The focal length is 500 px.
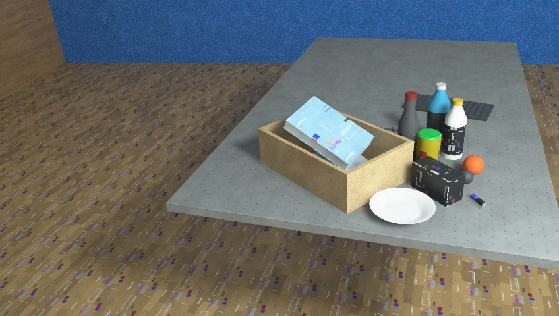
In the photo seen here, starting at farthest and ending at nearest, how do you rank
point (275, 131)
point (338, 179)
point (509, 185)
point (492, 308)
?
point (492, 308), point (275, 131), point (509, 185), point (338, 179)

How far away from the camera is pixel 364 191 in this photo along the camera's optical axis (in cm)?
131.6

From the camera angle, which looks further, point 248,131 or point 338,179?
point 248,131

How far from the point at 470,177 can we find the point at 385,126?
1.432 feet

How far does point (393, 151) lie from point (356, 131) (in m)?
0.155

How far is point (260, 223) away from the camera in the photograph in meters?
1.329

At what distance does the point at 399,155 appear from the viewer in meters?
1.359

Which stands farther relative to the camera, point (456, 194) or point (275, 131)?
point (275, 131)

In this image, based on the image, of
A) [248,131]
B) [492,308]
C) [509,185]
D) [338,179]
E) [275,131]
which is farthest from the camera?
[492,308]

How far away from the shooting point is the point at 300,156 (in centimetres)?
138.0

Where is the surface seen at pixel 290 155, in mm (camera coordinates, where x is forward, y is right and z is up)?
(1420, 31, 8)

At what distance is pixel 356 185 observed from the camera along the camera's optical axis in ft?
4.211

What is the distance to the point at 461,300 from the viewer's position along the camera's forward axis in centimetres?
203.6

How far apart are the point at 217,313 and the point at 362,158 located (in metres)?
0.977

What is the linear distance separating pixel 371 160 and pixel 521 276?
4.126ft

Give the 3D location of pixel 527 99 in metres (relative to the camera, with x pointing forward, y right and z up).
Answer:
(1.873, 0.931, 0.222)

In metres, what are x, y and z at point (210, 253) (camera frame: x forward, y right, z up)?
(2.399, -0.332, -0.459)

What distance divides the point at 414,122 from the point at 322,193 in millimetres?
336

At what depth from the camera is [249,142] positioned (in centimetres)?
169.9

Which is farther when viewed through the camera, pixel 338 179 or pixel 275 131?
pixel 275 131

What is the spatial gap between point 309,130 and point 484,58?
1289mm

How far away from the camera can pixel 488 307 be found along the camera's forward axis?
1.997 meters

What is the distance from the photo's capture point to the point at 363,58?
2406 millimetres
